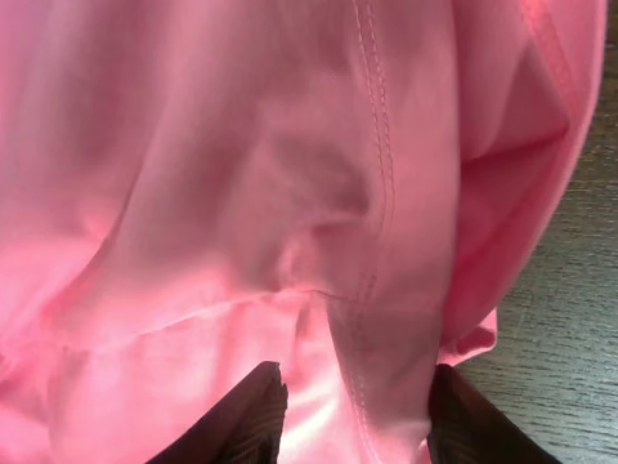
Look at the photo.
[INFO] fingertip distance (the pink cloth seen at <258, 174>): 5.9 cm
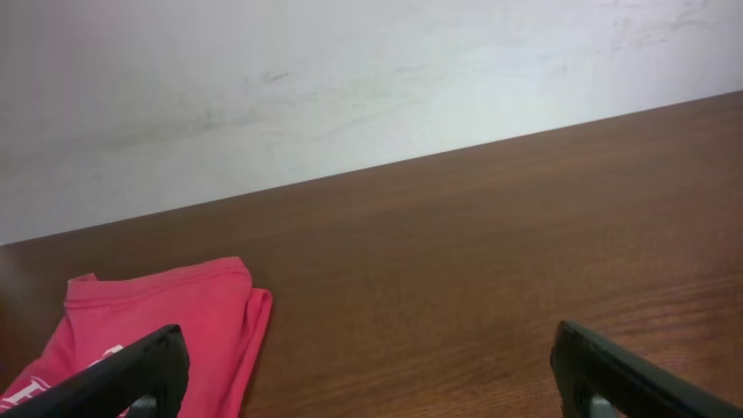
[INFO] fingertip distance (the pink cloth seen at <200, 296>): 29.7 cm
